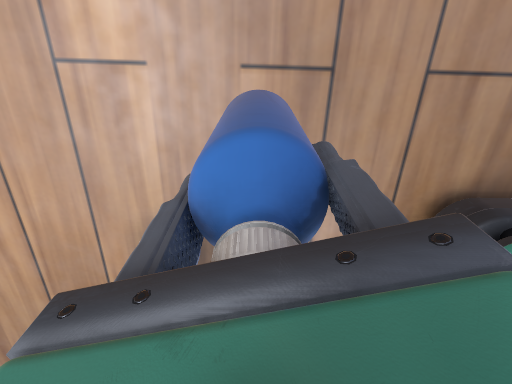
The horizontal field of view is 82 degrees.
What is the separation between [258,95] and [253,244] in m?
0.17

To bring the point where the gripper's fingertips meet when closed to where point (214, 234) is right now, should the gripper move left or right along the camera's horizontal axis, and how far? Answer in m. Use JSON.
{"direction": "left", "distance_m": 0.019}

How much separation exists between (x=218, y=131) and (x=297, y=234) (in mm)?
71

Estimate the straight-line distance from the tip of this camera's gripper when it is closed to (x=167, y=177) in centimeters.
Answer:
33.4

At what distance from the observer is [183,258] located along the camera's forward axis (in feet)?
0.41

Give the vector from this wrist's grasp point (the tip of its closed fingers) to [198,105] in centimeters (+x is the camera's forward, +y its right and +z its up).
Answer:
(24.8, -8.7, 11.7)

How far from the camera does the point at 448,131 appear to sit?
0.45 m

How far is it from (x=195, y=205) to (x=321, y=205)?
2.20 inches

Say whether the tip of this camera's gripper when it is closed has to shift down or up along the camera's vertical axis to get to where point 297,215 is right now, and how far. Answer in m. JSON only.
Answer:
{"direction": "down", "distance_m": 0.020}

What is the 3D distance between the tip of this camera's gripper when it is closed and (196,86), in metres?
0.29

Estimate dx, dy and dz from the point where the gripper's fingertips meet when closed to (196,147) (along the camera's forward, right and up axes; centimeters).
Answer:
(27.6, -9.6, 5.9)

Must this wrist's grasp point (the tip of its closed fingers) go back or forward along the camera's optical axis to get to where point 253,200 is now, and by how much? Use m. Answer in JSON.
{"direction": "back", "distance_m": 0.078}

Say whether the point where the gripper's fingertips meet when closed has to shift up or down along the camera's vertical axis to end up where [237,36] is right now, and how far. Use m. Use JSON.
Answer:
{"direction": "up", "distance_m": 0.197}

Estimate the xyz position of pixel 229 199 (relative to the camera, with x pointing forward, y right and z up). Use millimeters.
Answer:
(112, -10, -3)

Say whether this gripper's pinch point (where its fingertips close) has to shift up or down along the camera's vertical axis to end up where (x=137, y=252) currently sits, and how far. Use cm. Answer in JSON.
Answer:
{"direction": "down", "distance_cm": 3.4}

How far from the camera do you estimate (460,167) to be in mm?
471

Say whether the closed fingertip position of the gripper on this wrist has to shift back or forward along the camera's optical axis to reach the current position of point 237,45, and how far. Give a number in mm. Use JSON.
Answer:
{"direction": "forward", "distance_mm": 213}

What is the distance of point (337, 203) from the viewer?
120 mm

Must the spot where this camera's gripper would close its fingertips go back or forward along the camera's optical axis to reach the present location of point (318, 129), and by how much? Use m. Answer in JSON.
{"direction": "forward", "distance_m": 0.262}

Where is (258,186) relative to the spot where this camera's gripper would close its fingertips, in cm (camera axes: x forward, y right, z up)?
(-7.4, -0.2, -0.9)
